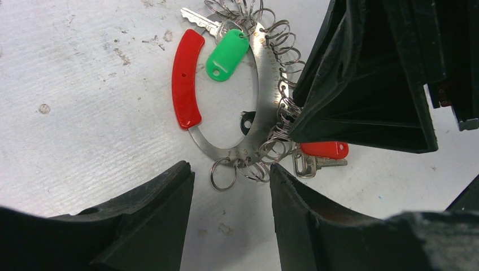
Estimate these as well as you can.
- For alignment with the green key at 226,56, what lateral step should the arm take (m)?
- 0.005 m to the left, more or less.
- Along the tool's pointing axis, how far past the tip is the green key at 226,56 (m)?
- Looks like 0.094 m.
